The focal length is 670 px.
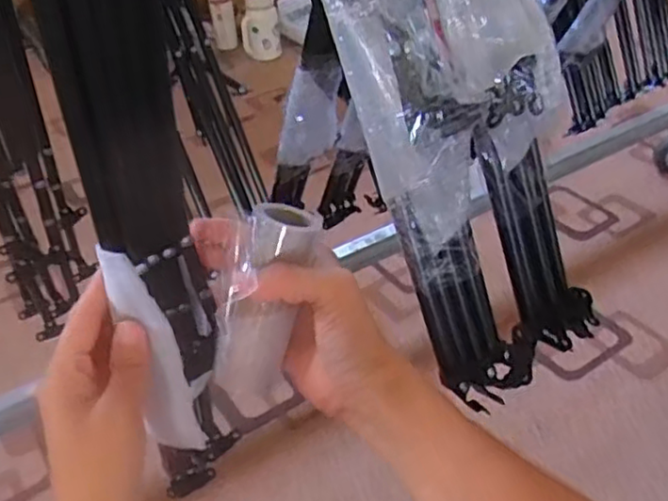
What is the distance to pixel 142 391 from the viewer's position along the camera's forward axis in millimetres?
352

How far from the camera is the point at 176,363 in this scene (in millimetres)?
361

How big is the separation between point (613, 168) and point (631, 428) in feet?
2.366

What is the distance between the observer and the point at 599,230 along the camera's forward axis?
1.476m

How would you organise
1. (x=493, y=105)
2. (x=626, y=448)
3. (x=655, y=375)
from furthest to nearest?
(x=655, y=375), (x=626, y=448), (x=493, y=105)

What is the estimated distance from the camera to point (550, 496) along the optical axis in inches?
12.13

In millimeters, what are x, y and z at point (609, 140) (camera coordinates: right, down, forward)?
(629, -251, 1529)

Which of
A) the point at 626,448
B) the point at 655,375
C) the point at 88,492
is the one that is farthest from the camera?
the point at 655,375

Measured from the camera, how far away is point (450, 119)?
1.060ft

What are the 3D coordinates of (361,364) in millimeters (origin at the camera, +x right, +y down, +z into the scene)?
(14, 58, 336)

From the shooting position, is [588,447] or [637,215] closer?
[588,447]

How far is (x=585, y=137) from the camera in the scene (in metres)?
1.542

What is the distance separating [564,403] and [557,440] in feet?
0.215

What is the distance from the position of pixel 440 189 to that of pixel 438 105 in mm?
44

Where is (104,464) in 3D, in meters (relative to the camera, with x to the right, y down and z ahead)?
(-0.110, 0.102, 0.319)

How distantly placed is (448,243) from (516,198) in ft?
0.204

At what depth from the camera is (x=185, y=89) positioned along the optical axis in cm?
70.3

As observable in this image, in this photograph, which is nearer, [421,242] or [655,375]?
[421,242]

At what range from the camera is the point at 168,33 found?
68.4cm

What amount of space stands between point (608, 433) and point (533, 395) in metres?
0.126

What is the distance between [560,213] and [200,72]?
3.507 feet

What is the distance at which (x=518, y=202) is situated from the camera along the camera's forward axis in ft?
1.288

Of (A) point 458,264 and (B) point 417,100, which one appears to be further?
(A) point 458,264
